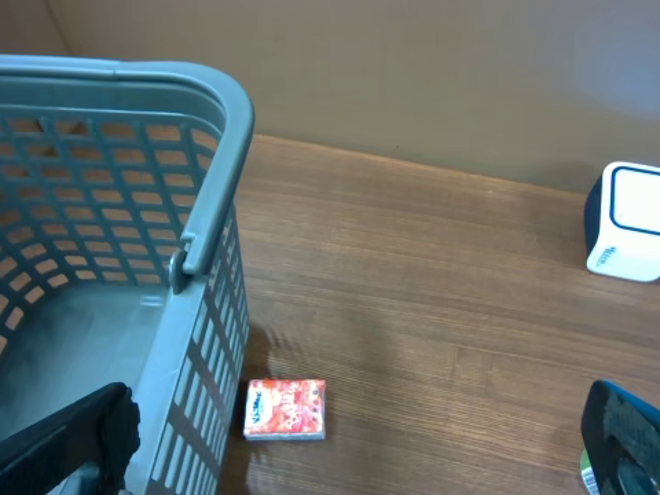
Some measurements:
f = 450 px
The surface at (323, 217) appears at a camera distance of 60 cm.
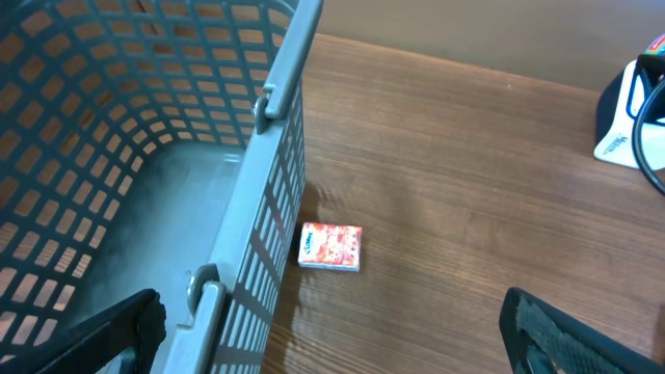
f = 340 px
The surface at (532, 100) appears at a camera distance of 54 cm.
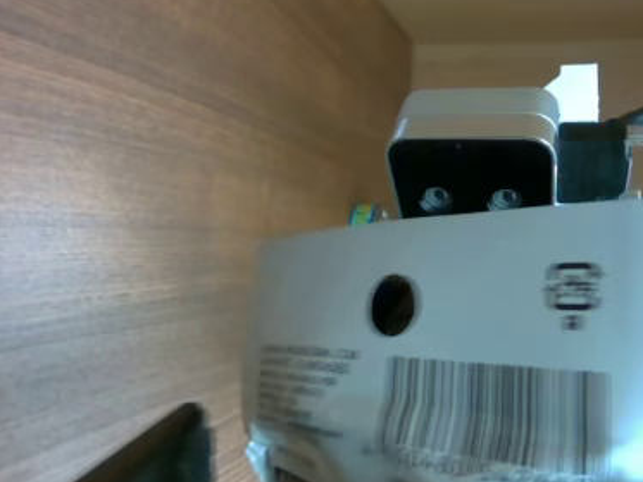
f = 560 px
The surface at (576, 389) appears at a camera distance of 7 cm.
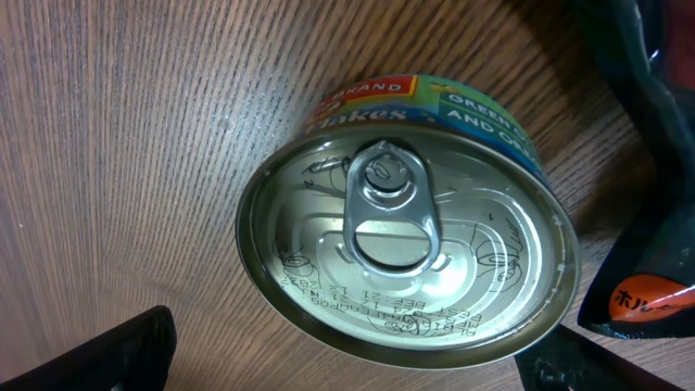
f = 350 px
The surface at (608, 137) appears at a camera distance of 8 cm.
